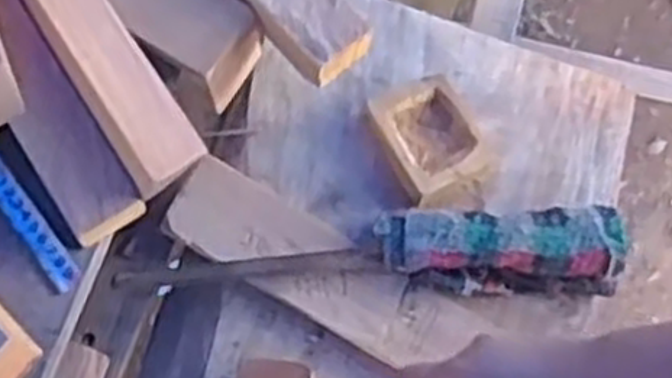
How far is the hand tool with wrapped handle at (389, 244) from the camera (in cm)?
70.0
